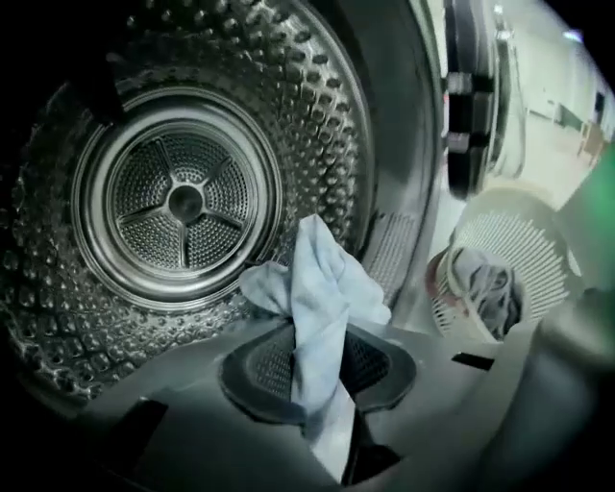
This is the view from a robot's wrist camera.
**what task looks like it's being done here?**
loading or unloading laundry

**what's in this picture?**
a gripper is holding a light blue cloth in front of a shiny metal machine drum, with a white laundry basket holding some clothes off to the right.

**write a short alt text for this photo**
a gripper holds a pale blue cloth at the opening of a metal laundry drum.

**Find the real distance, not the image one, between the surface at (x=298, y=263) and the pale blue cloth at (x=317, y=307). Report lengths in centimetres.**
3.1 centimetres.

